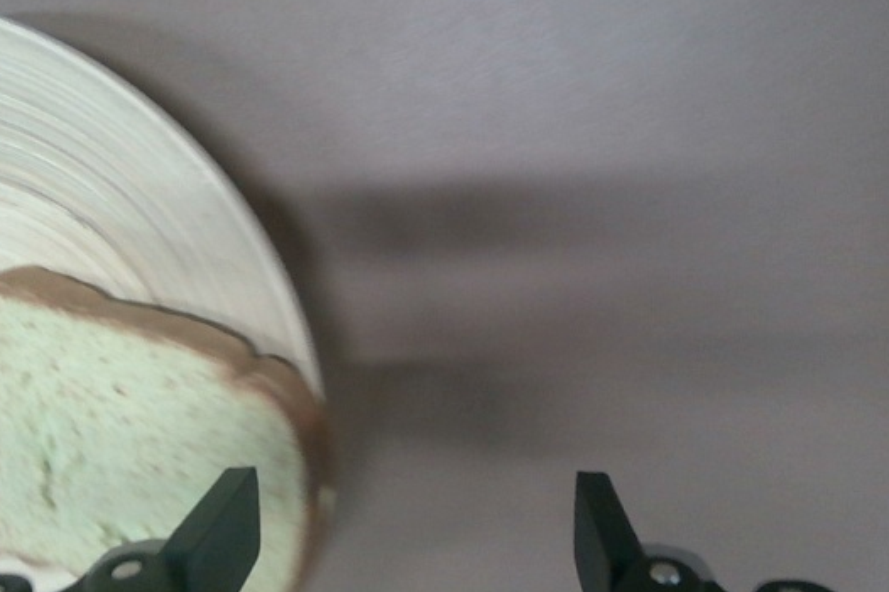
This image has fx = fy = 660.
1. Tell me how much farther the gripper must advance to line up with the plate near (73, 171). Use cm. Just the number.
8.3
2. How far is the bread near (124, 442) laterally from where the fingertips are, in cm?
left 11.2
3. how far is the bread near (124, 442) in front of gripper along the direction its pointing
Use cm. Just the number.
7.1
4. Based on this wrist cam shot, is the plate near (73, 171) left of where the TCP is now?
yep
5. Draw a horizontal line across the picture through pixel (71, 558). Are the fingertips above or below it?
above
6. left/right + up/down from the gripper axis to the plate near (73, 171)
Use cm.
left 13.1, then up 8.2
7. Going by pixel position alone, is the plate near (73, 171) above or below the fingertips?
above
